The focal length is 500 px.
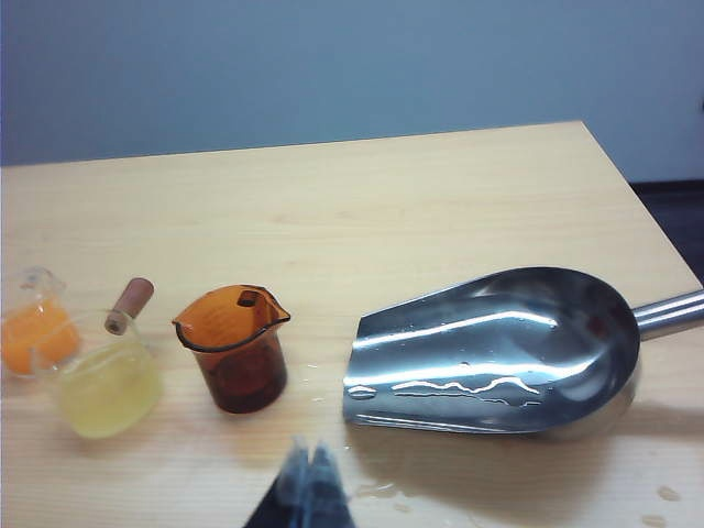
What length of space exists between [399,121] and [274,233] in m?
0.757

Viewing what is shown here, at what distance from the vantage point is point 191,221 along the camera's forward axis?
1.723ft

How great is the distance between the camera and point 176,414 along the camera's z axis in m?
0.320

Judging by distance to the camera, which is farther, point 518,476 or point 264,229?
point 264,229

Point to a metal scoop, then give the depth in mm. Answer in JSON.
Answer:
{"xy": [495, 352], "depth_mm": 304}

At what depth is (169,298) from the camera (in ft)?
1.378

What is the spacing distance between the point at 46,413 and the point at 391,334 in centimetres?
23.4

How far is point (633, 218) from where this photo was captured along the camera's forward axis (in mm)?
440

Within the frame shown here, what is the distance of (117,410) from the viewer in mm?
306

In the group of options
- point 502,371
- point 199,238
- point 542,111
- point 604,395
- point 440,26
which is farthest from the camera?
point 542,111

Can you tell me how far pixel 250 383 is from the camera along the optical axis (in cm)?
30.0

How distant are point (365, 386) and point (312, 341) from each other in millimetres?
65

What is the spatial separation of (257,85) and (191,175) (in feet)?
1.938

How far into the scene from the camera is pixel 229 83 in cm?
114.3

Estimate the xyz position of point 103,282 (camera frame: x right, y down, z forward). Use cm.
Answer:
(-22.8, 1.8, 45.1)

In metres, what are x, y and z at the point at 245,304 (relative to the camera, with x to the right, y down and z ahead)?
(-0.073, 0.027, 0.324)

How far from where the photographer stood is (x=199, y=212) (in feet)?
1.770

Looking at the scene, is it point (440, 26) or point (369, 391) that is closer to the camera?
point (369, 391)
